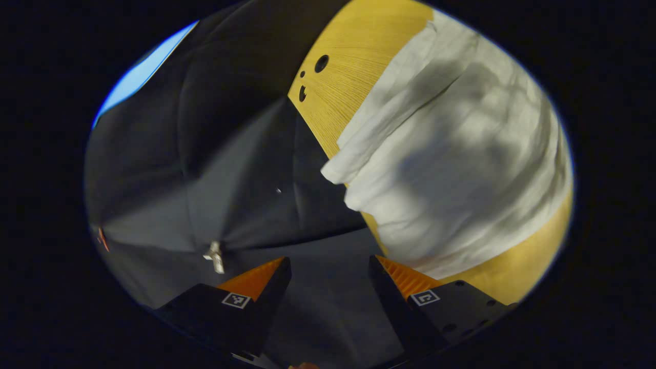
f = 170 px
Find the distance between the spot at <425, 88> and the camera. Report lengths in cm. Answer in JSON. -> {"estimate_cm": 10.6}
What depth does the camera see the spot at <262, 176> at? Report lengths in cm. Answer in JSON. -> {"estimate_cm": 44.9}
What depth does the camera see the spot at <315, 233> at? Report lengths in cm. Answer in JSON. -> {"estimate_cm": 48.0}
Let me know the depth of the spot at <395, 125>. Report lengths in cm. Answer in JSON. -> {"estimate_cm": 14.3}
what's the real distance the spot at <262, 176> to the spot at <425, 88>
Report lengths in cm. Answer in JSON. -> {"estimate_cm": 44.9}
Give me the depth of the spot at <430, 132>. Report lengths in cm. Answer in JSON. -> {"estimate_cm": 12.0}
